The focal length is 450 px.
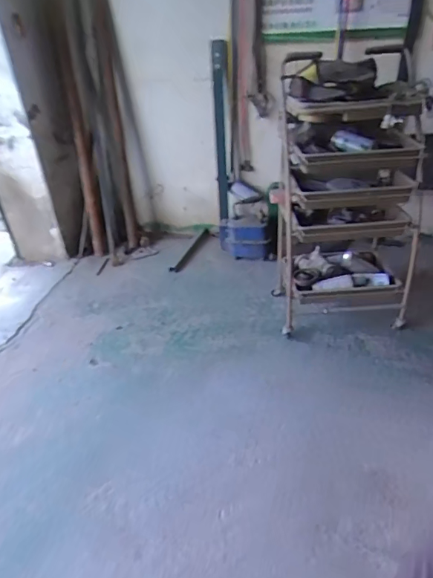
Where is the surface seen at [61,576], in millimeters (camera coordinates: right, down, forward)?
(-331, 614, 975)

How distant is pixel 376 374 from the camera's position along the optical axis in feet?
4.609

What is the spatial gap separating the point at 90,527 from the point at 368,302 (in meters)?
1.039

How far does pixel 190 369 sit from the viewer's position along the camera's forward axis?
1.519 m

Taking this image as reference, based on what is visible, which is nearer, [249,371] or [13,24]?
[249,371]

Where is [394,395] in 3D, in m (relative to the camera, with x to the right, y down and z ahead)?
(0.523, 0.314, 1.338)

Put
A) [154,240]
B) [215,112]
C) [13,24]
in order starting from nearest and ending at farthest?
[13,24]
[215,112]
[154,240]

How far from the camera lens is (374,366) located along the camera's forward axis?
142.6cm

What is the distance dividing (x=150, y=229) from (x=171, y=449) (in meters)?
1.327

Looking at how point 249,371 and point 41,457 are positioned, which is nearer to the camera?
point 41,457

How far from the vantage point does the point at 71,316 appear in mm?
1829

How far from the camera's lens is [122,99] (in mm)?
2041

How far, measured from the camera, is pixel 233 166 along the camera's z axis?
2.030 m

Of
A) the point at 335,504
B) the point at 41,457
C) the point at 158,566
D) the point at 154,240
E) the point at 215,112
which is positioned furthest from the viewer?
the point at 154,240

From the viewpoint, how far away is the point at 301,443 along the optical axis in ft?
4.081

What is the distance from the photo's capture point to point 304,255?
64.58 inches

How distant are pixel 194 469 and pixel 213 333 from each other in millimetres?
548

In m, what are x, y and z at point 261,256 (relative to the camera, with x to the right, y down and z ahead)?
(0.194, -0.141, 1.980)

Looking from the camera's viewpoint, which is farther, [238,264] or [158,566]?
[238,264]

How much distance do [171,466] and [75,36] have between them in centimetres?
174.1

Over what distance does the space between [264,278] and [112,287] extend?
0.642 metres

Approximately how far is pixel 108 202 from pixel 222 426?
4.092 ft

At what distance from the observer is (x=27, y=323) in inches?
68.91
